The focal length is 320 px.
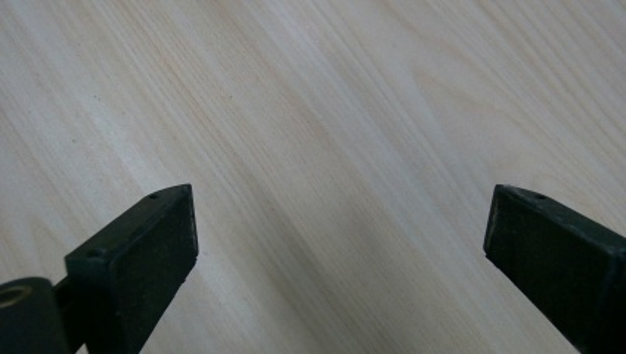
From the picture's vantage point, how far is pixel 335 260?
13.9 centimetres

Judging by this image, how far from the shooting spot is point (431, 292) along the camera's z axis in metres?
0.140

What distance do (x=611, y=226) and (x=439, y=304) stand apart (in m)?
0.092

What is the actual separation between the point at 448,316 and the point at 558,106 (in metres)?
0.115

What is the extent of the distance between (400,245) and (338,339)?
48 millimetres

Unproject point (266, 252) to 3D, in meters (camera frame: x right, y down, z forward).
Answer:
(-0.020, 0.033, 0.137)

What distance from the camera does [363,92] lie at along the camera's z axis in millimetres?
150

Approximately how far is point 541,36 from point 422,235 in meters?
0.119

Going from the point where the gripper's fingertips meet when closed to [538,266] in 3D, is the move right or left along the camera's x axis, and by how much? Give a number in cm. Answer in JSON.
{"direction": "right", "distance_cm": 4.4}

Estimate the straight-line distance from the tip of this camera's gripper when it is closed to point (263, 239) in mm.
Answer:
45

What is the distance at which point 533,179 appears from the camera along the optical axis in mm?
150

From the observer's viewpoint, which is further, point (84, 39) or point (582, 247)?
point (84, 39)

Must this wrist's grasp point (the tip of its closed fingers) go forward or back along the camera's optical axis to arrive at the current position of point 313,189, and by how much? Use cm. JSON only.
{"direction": "forward", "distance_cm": 3.0}

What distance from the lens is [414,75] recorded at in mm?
153

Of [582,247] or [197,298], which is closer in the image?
[582,247]

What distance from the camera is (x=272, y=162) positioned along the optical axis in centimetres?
14.3

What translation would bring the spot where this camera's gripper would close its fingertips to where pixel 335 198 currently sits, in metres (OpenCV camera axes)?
(0.002, 0.003, 0.030)

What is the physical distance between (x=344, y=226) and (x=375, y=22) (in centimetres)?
9.9

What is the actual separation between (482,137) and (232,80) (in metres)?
0.120

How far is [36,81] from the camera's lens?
0.140m

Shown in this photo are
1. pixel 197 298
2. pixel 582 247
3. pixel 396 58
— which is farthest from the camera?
pixel 396 58

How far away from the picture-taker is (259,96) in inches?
5.76

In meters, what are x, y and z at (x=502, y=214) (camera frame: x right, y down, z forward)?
(0.051, 0.010, 0.085)

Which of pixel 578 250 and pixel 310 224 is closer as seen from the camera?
pixel 578 250

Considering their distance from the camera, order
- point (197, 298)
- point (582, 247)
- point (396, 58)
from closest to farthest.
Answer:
point (582, 247) → point (197, 298) → point (396, 58)

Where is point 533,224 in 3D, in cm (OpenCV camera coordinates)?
(5.2, 1.1, 7.5)

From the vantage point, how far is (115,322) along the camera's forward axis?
5.9 centimetres
